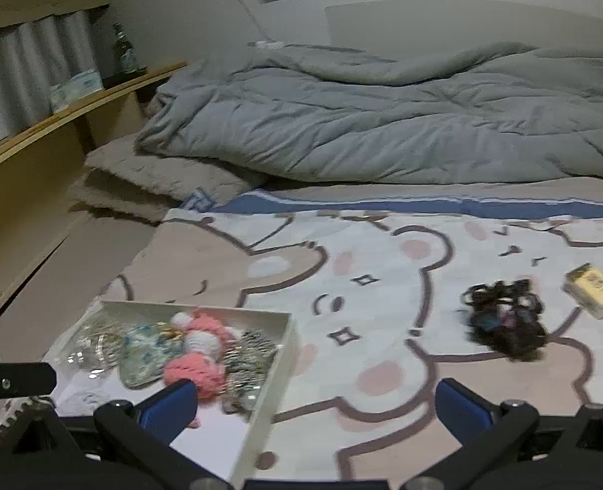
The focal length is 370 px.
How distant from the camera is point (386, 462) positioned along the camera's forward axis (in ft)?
0.86

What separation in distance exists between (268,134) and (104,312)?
0.47 m

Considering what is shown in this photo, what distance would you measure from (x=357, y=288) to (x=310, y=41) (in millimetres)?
1008

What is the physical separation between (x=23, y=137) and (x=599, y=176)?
1.29 metres

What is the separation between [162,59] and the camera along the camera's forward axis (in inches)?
49.63

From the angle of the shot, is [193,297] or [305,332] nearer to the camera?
[305,332]

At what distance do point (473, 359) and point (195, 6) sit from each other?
140.3cm

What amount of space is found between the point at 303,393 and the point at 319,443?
0.06 m

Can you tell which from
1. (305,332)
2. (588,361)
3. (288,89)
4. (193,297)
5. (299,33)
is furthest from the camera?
(299,33)

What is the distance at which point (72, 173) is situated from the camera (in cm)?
106.6

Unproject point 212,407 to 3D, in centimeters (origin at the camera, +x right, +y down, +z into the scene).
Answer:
(-9.4, 16.6, 34.9)

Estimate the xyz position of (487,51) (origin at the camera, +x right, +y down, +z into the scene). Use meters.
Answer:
(0.520, -0.578, 0.864)

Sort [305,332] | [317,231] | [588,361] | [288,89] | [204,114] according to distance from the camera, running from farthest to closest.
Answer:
[288,89] > [204,114] > [317,231] > [305,332] > [588,361]

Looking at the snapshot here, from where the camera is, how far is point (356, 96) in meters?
0.85

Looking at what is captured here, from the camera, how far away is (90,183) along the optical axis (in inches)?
33.49

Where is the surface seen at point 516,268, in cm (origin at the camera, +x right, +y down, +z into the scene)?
(28.6, 2.4, 43.3)

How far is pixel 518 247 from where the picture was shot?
465mm

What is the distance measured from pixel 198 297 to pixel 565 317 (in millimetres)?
497

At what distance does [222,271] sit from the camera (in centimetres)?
56.9

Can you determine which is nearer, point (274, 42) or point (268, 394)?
point (268, 394)

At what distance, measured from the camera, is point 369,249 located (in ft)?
1.72

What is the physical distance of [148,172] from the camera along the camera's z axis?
30.06 inches

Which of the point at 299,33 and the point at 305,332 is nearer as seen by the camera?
the point at 305,332
